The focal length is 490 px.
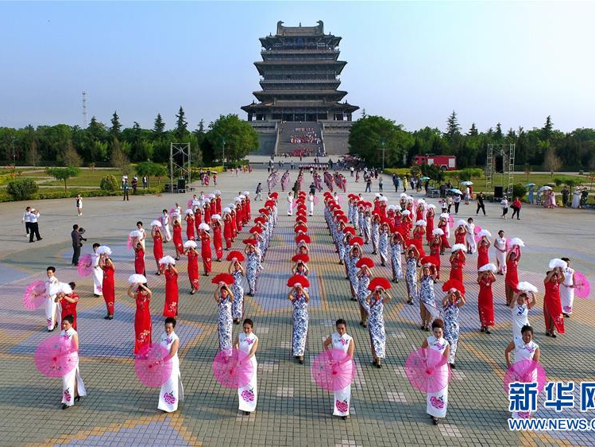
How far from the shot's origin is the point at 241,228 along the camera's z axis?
830 inches

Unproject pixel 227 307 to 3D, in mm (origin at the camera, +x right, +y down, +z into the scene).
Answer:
(-1146, 1371, 8012)

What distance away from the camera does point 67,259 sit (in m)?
15.4

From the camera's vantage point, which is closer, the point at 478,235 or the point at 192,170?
the point at 478,235

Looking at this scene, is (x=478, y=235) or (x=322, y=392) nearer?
(x=322, y=392)

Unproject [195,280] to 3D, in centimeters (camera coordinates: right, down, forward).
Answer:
(-247, 138, 1185)

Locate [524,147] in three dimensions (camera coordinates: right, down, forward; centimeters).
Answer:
(2880, -964, 6383)

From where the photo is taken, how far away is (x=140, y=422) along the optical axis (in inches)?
247

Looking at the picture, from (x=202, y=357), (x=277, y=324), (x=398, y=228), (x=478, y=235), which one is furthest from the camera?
(x=398, y=228)

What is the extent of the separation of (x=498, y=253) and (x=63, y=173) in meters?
33.0

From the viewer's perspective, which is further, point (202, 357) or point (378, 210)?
point (378, 210)

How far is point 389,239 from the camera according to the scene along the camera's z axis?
1556cm

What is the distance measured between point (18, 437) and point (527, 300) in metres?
7.55

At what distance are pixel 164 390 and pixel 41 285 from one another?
185 inches

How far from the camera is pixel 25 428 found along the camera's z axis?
6.12 m

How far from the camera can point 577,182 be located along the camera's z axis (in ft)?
121

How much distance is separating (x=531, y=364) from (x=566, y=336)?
12.3 feet

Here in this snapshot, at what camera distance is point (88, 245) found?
17.5m

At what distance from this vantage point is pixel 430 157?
196ft

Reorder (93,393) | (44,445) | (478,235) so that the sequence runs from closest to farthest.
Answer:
(44,445)
(93,393)
(478,235)

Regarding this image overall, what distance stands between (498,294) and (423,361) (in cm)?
679

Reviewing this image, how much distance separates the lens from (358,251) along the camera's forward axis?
10559mm

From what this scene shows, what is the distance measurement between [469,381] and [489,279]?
2.36 meters
